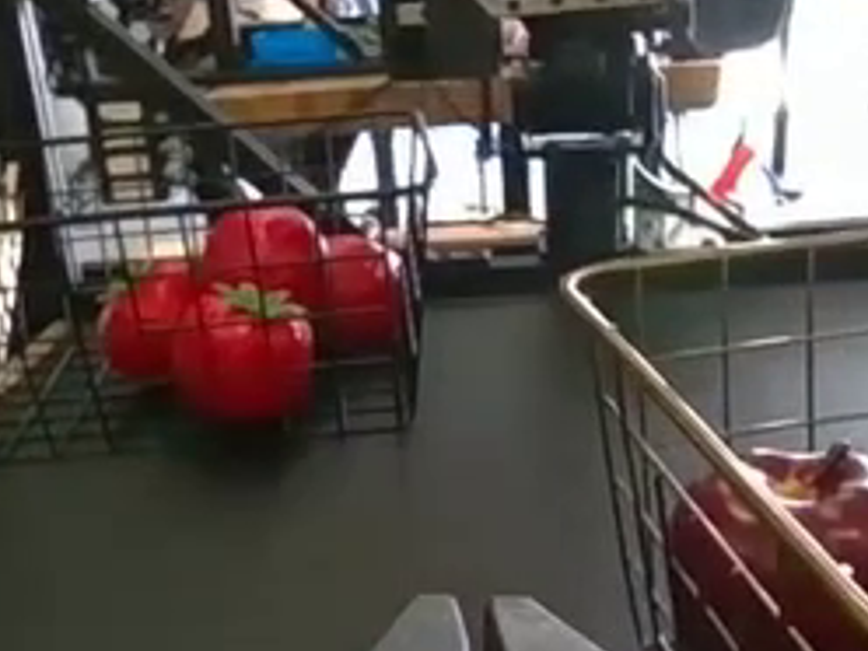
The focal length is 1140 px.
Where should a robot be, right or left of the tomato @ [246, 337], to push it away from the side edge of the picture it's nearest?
left

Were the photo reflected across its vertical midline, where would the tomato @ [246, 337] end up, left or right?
right

